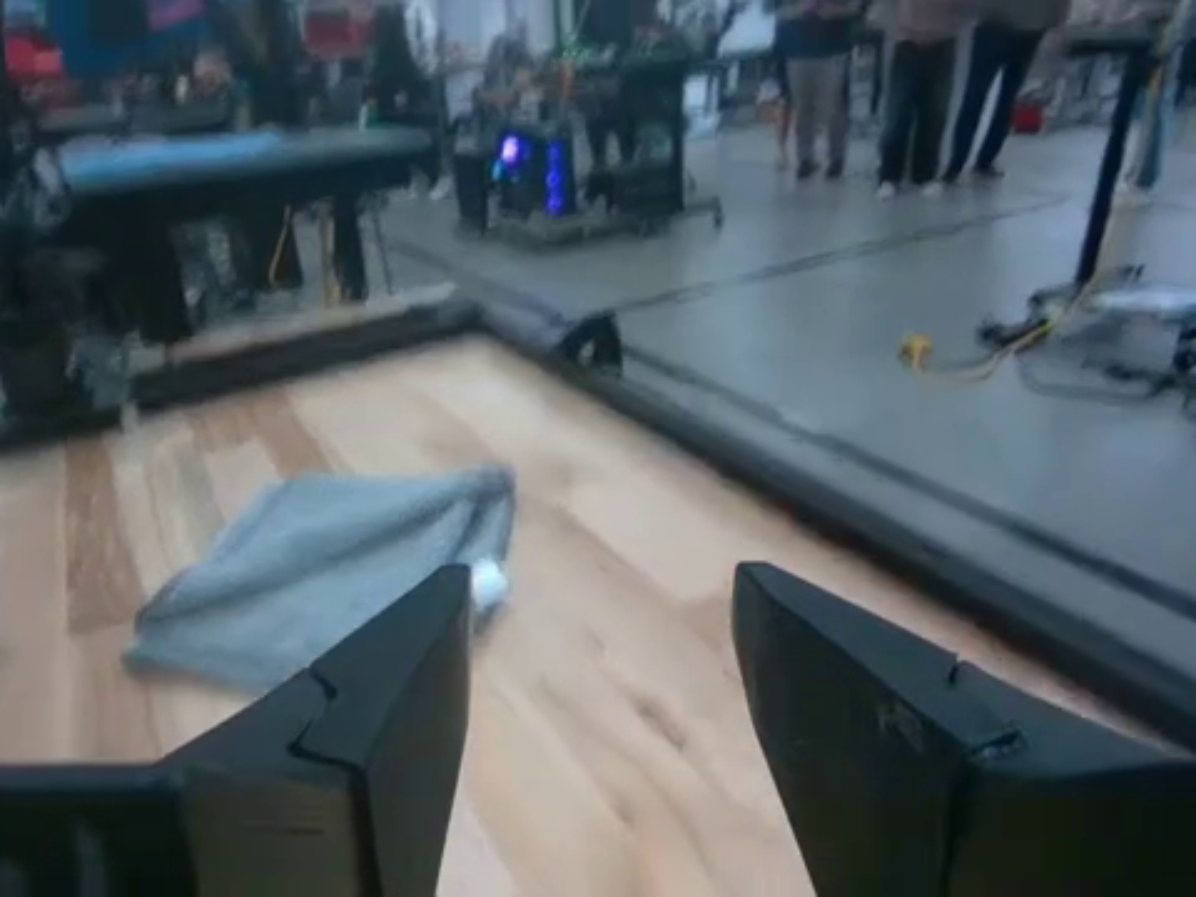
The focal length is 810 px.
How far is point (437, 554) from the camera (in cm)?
41.5
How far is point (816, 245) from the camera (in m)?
4.273
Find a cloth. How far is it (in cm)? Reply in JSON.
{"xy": [337, 539], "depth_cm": 42.1}
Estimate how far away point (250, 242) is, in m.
3.651
